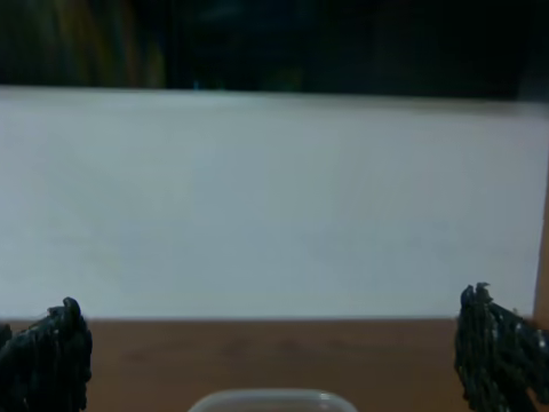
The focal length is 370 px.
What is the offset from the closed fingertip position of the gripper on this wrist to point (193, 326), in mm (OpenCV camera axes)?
(-134, 171, 532)

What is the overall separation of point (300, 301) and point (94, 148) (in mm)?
421

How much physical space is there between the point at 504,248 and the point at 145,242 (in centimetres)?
62.0

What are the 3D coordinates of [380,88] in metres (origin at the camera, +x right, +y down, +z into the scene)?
(0.168, -0.187, 0.594)

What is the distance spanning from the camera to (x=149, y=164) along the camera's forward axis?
1.911 ft

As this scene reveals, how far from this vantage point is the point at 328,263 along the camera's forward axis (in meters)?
0.637

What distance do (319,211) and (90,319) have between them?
1.401 feet

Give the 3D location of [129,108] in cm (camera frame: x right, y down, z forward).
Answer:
(-22.5, -15.2, 56.6)

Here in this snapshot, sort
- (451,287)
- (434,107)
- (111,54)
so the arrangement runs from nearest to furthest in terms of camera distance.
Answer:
(111,54) → (434,107) → (451,287)

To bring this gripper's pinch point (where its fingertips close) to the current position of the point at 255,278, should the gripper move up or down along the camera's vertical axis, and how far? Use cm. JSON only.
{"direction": "down", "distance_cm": 8.8}

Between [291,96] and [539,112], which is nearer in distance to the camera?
[291,96]

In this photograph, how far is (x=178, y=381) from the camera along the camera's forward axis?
0.486 metres

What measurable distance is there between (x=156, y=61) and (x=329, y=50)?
0.269 m

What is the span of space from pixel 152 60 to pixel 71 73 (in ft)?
0.411

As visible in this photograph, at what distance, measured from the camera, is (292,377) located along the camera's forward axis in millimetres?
505

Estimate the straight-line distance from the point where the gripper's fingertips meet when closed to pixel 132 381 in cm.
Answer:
47.3

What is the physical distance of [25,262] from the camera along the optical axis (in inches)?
23.21

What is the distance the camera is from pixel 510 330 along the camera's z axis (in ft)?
0.253

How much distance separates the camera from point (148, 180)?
1.923 ft

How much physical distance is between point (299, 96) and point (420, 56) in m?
0.203

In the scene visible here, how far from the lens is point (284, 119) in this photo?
23.20 inches

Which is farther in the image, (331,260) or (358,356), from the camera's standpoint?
(331,260)

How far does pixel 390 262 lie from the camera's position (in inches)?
25.46

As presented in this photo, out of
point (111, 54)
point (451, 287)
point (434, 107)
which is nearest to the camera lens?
point (111, 54)

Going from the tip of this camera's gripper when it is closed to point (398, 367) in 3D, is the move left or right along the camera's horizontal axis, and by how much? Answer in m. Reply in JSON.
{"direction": "right", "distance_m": 0.179}

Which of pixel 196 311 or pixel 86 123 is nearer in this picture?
pixel 86 123

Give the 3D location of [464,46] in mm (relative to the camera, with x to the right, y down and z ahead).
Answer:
(303, -255, 595)
